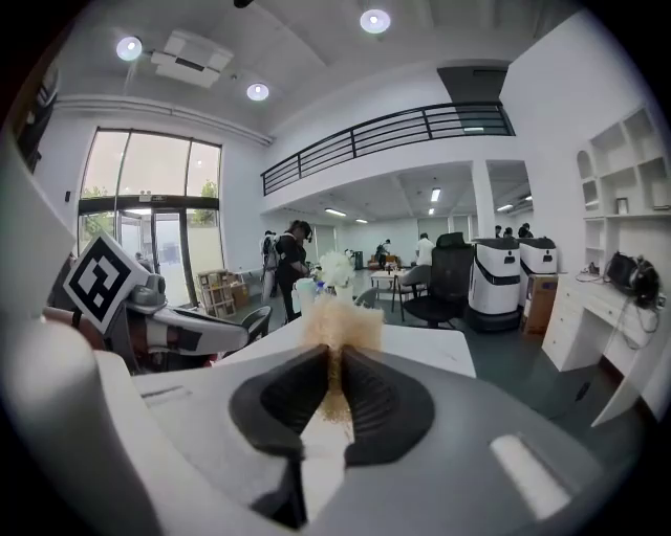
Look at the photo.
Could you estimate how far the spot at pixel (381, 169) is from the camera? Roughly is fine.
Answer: About 265 cm
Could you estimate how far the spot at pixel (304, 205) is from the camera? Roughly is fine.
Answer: About 463 cm
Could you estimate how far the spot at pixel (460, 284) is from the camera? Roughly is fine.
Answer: About 136 cm
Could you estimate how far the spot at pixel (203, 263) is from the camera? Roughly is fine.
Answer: About 319 cm
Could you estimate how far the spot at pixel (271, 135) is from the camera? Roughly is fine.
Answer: About 382 cm
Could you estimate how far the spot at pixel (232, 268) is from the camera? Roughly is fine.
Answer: About 355 cm
